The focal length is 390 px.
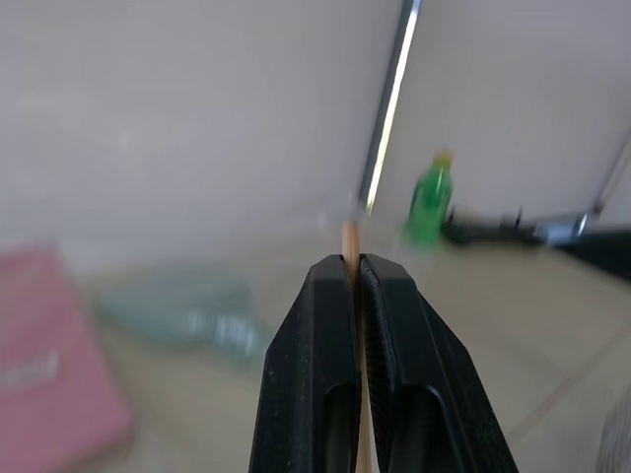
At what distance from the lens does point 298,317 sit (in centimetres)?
7.0

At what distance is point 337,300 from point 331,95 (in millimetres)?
815

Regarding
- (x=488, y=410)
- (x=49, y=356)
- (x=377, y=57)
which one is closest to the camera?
(x=488, y=410)

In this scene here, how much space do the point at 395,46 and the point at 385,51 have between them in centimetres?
2.4

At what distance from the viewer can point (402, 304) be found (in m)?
0.072

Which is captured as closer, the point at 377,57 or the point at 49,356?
the point at 49,356

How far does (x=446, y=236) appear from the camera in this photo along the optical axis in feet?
2.482

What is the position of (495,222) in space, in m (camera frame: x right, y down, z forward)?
(0.383, -0.032, 0.824)

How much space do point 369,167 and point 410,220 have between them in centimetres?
34.4

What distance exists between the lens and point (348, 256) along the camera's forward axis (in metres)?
0.100

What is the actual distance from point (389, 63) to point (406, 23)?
0.289 ft

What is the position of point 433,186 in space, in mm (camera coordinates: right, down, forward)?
(205, -88, 675)

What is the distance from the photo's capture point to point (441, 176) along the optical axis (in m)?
0.671

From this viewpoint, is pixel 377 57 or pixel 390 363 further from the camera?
pixel 377 57

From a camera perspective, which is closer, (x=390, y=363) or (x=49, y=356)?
(x=390, y=363)

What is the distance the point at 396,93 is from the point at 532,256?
470 millimetres

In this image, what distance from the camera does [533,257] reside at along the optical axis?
0.790 meters

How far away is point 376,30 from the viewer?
2.698 ft

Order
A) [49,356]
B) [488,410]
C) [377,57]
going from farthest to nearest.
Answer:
[377,57]
[49,356]
[488,410]

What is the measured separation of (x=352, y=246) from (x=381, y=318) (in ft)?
0.123

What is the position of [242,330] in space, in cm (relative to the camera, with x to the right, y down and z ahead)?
(-7.4, 9.4, 39.1)

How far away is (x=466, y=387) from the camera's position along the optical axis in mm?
61

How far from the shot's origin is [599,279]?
0.773m
